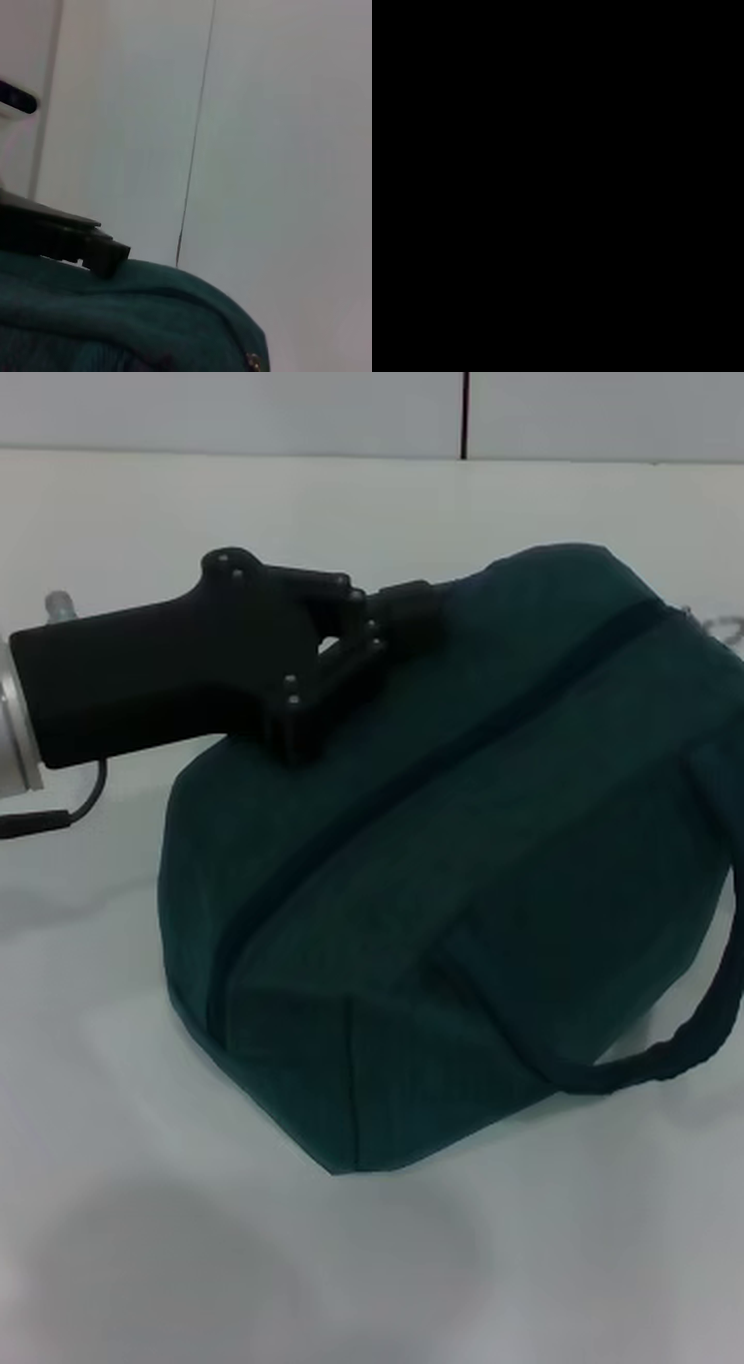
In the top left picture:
estimated depth of the spot at (354,332) (cm):
47.5
camera-to-spot at (75,22) distance (cm):
127.1
viewer distance to the spot at (342,254) (cm):
49.4
